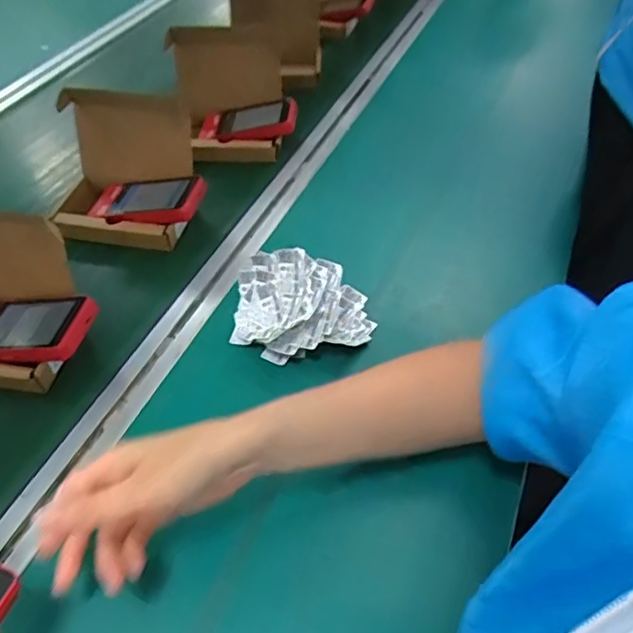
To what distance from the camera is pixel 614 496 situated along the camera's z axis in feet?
0.814

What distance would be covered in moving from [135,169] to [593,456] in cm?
56.8

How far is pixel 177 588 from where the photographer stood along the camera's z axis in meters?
0.400

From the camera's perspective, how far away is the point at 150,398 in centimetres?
49.9

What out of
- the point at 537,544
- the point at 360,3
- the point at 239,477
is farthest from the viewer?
the point at 360,3

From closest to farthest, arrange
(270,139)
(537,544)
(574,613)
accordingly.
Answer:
1. (574,613)
2. (537,544)
3. (270,139)

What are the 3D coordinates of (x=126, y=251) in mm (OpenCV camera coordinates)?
(-208, -71, 637)

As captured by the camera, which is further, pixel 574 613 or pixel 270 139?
pixel 270 139

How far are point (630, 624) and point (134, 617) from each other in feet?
1.036

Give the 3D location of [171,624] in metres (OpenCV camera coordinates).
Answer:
(-0.097, 0.206, 0.390)

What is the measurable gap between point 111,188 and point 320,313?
31.7cm

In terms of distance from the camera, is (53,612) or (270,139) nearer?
(53,612)

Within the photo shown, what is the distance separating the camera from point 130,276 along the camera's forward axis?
60.0 cm

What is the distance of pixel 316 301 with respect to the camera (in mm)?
496

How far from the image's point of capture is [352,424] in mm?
396

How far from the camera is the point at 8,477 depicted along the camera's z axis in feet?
1.472

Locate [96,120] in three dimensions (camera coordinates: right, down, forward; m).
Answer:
(-0.238, -0.212, 0.631)

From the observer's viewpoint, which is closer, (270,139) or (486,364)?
(486,364)

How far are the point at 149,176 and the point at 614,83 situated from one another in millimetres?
566

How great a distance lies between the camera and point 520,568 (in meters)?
0.301

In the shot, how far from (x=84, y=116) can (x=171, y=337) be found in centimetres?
28.0

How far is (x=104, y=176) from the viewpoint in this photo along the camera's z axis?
674mm

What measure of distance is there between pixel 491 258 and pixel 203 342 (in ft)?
2.943
